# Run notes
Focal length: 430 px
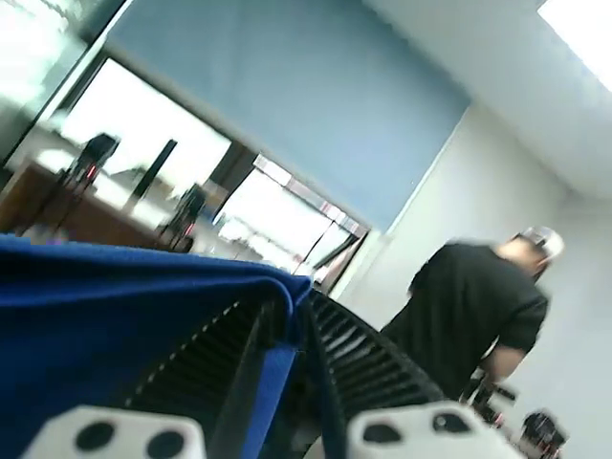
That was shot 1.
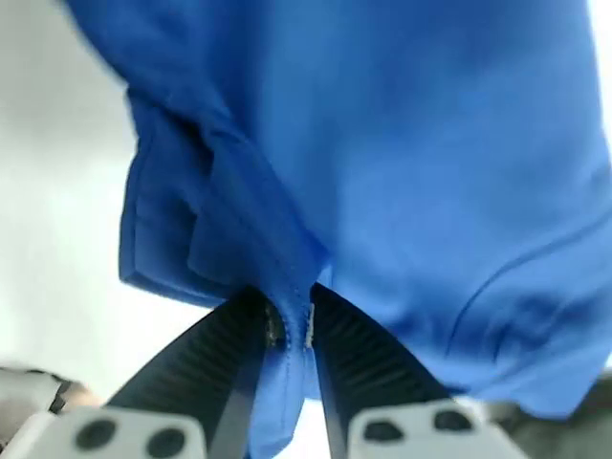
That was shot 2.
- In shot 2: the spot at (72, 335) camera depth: 0.2 m.
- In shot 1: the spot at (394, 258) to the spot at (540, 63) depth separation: 0.6 m.
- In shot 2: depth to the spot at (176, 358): 0.1 m.
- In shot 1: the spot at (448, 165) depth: 3.2 m.
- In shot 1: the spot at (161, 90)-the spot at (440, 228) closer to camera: The spot at (161, 90).
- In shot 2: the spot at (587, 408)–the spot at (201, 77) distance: 0.2 m.
